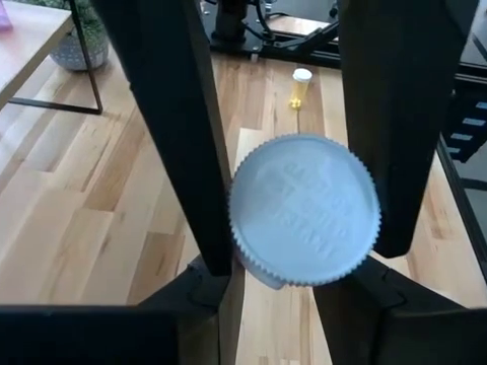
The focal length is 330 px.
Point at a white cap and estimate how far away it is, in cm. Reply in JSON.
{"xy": [305, 217], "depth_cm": 6.5}
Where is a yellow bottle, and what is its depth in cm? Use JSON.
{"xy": [301, 74], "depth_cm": 49.8}
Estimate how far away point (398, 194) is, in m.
0.062
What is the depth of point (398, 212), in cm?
6.4
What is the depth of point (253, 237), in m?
0.065
